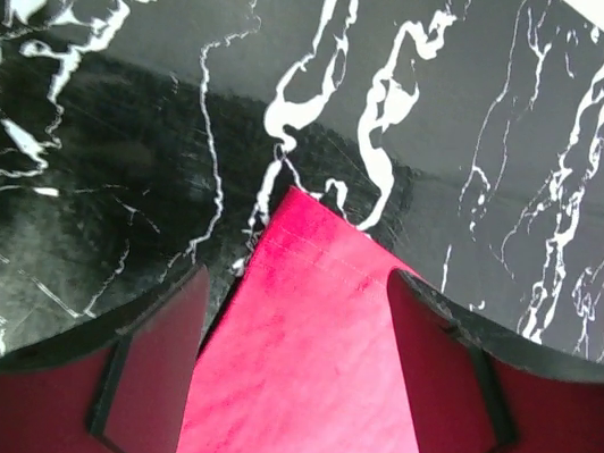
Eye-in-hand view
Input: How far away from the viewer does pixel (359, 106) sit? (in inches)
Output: Around 6.9 inches
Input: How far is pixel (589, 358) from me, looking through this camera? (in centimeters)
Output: Around 28.9 centimeters
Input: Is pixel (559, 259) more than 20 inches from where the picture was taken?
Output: No
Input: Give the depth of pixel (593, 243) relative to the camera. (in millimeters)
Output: Around 261 millimeters
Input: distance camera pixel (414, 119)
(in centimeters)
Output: Around 18.8 centimeters
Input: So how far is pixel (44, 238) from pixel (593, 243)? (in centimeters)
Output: Around 28.3 centimeters
